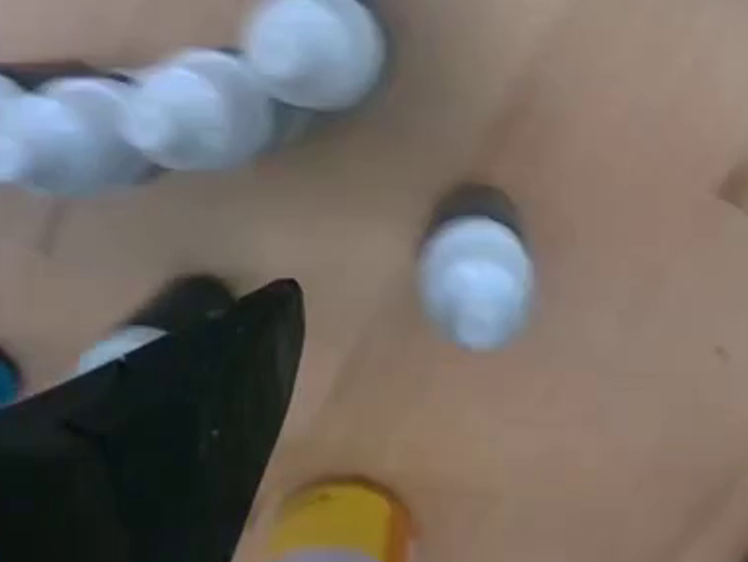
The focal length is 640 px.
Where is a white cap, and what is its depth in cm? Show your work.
Location: (312, 40)
Edge pixels: (243, 36), (385, 56)
Span in the image = sqrt((385 - 243)^2 + (56 - 36)^2) = 143 px
Physical span: about 1.9 cm
Depth = focal length * physical span / span in the image = 640 * 1.9 / 143 = 8.5 cm
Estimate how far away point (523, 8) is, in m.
0.12
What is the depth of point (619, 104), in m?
0.12
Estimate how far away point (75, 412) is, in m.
0.07
